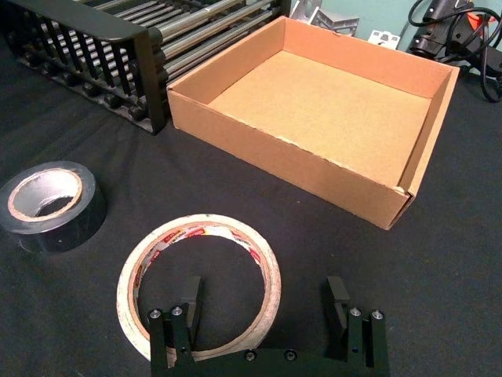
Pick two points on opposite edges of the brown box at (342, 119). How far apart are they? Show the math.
Physical span ≈ 20.5 cm
Opposite edges: (196, 66), (431, 152)
Span in pixels = √((431 - 196)² + (152 - 66)²) = 250 px
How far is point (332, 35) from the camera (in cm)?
34.7
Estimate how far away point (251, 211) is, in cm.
22.4
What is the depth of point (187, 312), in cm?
15.7
